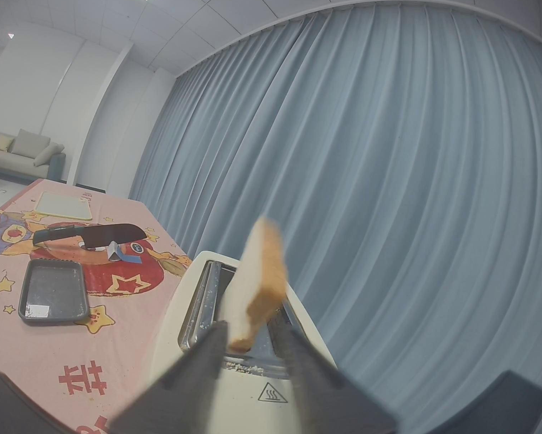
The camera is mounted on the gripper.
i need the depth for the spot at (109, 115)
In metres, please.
Around 2.446 m.

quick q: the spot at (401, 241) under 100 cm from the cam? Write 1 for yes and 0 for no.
1

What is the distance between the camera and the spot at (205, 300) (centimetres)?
I'd say 12.5 cm.

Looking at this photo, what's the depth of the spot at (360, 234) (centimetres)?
Looks like 71.1 cm.

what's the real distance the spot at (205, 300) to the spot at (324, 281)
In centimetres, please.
That's roughly 71.3 cm.

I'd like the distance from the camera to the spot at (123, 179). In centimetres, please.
I'd estimate 298.2 cm.

